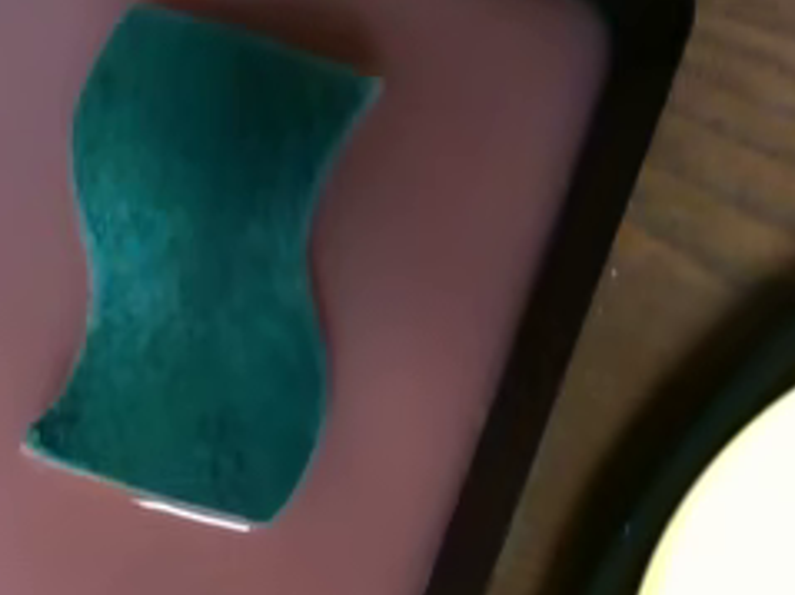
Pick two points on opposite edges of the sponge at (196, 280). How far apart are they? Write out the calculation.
True size ≈ 11.7 cm
Endpoints: (161, 506), (237, 26)
Size in the image = √((237 − 161)² + (506 − 26)²) = 486 px
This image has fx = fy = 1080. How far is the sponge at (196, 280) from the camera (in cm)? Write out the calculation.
Distance = focal length × true size ÷ size in the image = 1080 × 11.7 ÷ 486 = 26.0 cm
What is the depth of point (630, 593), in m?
0.28
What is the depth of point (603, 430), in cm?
29.4
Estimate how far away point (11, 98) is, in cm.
28.8
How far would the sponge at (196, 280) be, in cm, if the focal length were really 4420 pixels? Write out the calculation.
Distance = focal length × true size ÷ size in the image = 4420 × 11.7 ÷ 486 = 106.4 cm
